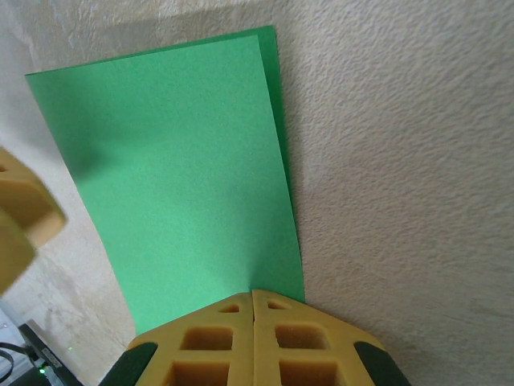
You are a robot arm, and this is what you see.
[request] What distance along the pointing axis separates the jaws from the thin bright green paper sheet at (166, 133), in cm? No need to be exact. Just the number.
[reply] 1
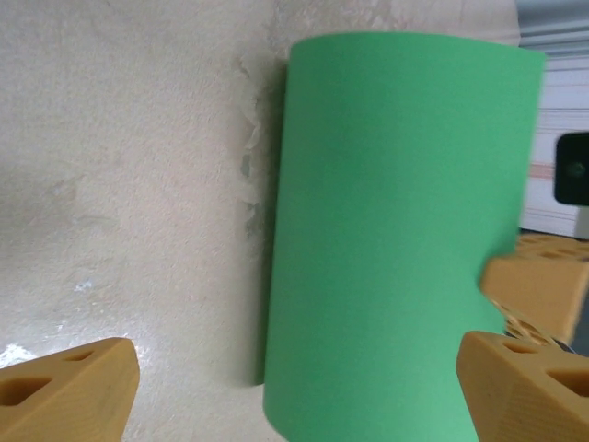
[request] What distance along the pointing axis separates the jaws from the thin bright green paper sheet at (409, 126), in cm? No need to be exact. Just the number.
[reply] 7
